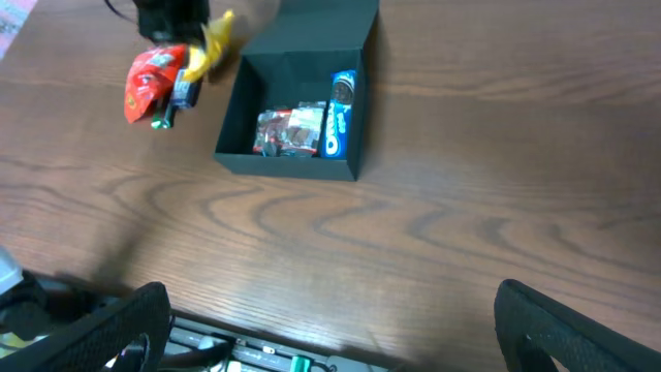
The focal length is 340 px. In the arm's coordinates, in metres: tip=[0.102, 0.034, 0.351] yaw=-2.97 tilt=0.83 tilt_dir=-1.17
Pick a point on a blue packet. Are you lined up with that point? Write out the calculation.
Blue packet: at (338, 119)
Where the gripper would land if it went straight down: (396, 315)
Gap right in the picture: about -0.064 m
Gap up in the picture: about 0.268 m
Picture right, in the arm's axes = (cos(yaw), sin(yaw)) = (cos(-2.97), sin(-2.97)) = (-0.985, -0.171)
Picture up, in the arm's axes = (-sin(yaw), cos(yaw)) = (0.171, -0.985)
Move = gap right * picture right + gap up * picture up = -0.064 * (-0.985, -0.171) + 0.268 * (0.171, -0.985) = (0.109, -0.253) m
Goal = tip + move = (0.102, 0.034) + (0.109, -0.253) = (0.211, -0.219) m
Distance to move = sqrt(0.109^2 + (-0.253)^2) = 0.275 m
Lined up (within 0.02 m)? 0.275 >= 0.02, so no
